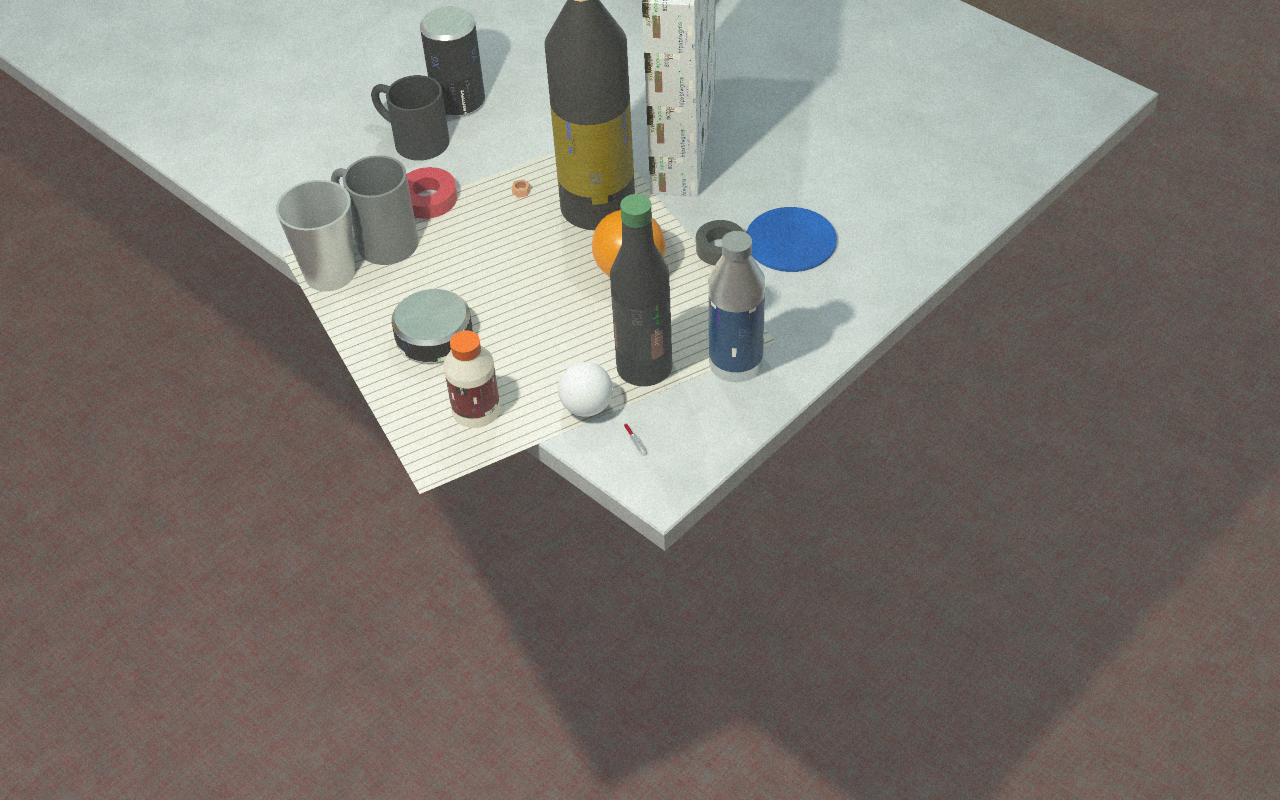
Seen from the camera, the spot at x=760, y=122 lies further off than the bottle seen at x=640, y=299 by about 38cm.
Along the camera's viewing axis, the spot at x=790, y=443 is 282cm out.
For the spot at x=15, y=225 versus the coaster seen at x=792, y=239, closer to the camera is the coaster seen at x=792, y=239.
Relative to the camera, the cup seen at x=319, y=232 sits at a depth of 184cm.
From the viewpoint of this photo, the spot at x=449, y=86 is 208cm away.
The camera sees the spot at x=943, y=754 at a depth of 244cm.
